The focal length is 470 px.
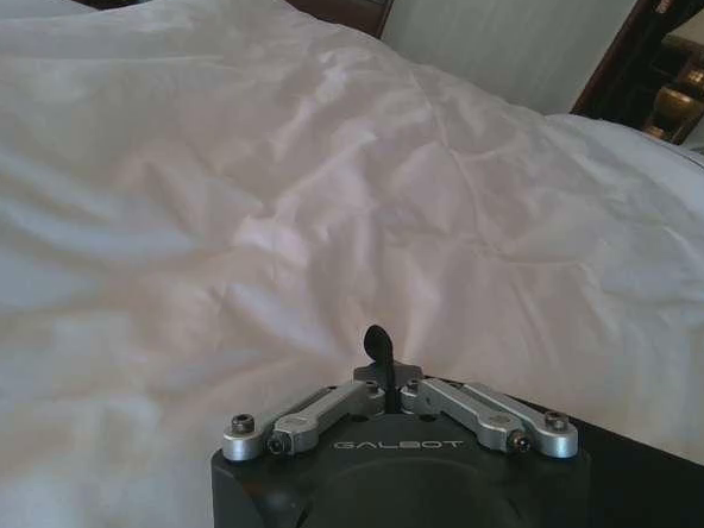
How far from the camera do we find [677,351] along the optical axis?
39.3 centimetres

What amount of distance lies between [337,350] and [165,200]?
5.99 inches

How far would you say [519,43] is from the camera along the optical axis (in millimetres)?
3219

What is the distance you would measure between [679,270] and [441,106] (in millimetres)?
477

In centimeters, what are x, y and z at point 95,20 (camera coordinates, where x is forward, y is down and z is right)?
(48.9, -25.2, -26.6)

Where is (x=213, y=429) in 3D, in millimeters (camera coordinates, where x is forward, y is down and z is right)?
(176, 62, -52)

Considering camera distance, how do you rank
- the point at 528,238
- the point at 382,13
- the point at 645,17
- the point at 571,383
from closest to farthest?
the point at 571,383, the point at 528,238, the point at 382,13, the point at 645,17

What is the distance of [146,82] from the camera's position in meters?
0.412

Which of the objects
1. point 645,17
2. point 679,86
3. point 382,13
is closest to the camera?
point 679,86

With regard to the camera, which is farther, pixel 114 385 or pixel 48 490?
pixel 114 385

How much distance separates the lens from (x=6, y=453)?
15.5 centimetres

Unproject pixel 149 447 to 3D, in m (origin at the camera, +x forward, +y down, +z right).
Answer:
(0.165, 0.065, -0.071)

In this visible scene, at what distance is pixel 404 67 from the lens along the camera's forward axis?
109.3 cm

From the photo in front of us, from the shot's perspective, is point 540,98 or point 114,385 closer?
point 114,385

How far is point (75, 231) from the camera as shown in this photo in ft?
0.792

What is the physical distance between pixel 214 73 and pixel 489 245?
0.349 m

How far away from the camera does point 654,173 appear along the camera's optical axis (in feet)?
3.703

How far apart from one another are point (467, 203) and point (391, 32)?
3088mm

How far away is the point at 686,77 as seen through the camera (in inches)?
84.43

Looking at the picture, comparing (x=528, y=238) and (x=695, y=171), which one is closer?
(x=528, y=238)

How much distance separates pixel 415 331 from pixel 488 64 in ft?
11.367

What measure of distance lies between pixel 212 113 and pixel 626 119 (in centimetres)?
356.7

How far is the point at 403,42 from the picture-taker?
10.509 ft
